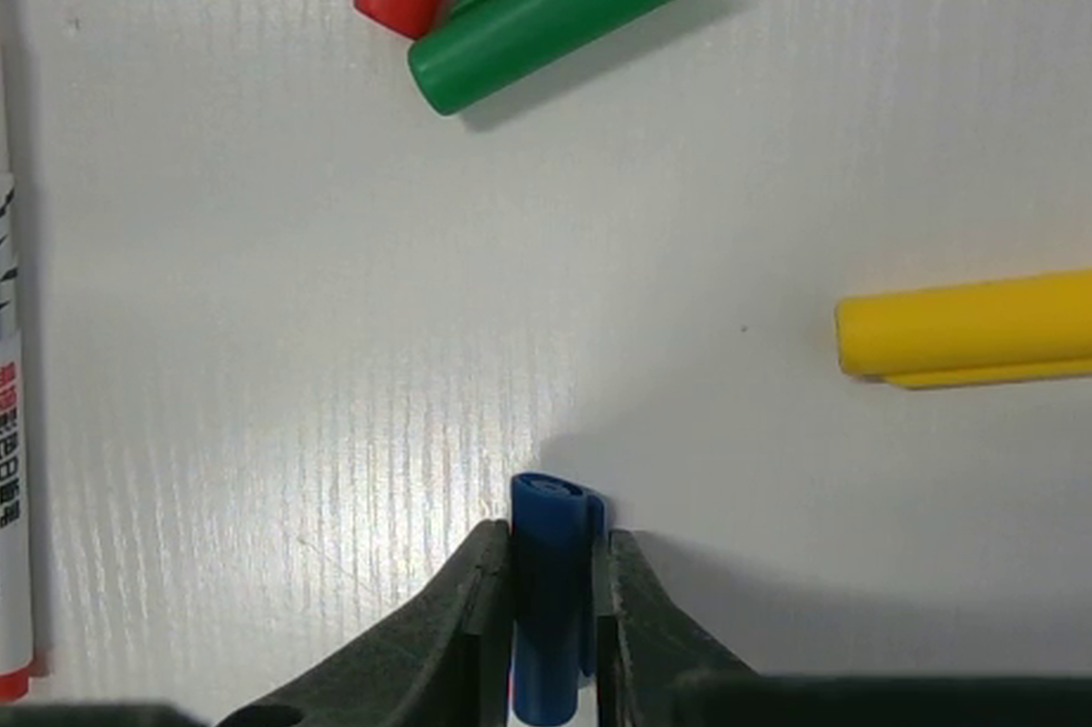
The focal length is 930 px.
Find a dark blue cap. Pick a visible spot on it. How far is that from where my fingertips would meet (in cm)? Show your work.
Where the fingertips would meet: pixel (576, 539), depth ≈ 14.9 cm
Dark blue cap: pixel (555, 512), depth ≈ 14.2 cm
Forward = object depth - fingertip depth = 14.2 - 14.9 = -0.7 cm
Right of the fingertips ≈ -0.3 cm
Down from the fingertips ≈ -0.5 cm
Total distance = sqrt(forward^2 + right^2 + down^2) = sqrt((-0.7)^2 + (-0.3)^2 + (-0.5)^2) = 0.9 cm
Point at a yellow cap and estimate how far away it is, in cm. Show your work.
Location: (1069, 323)
Edge pixels: (1003, 281), (1015, 380)
Apparent size = sqrt((1015 - 1003)^2 + (380 - 281)^2) = 100 px
Real size ≈ 1.4 cm
Depth = focal length * real size / apparent size = 930 * 1.4 / 100 = 13.0 cm
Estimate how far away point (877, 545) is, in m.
0.14
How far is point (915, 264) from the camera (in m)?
0.13
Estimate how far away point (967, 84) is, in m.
0.12
